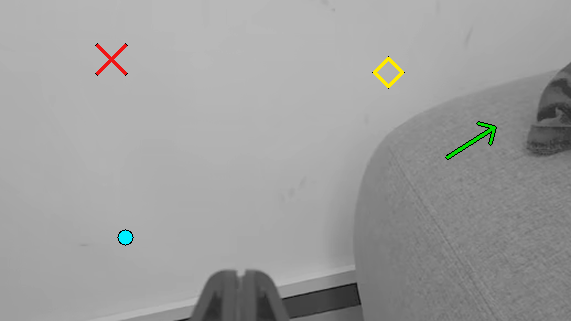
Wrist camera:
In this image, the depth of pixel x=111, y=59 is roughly 60.3 centimetres.
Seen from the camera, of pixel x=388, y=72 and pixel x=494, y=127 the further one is pixel x=388, y=72.
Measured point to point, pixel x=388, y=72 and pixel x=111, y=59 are 30.7 centimetres apart.
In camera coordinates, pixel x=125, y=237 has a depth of 69.5 centimetres.
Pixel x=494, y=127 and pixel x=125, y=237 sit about 47.2 centimetres from each other.
